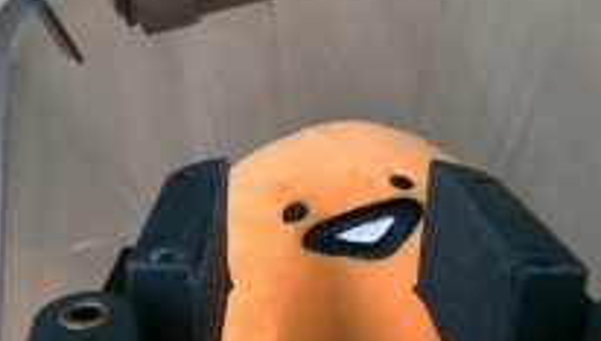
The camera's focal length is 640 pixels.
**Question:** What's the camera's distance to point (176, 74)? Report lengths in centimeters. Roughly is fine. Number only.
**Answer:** 30

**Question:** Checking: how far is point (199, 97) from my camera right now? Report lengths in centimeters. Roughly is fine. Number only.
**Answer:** 30

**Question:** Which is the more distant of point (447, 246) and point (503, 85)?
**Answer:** point (503, 85)

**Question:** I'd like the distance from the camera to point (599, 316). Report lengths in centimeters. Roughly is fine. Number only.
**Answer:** 7

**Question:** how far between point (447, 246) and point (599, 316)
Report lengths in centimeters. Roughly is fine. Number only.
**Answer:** 3

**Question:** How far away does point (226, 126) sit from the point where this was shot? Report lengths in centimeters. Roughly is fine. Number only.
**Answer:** 29

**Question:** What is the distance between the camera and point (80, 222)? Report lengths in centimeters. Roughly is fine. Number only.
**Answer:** 27

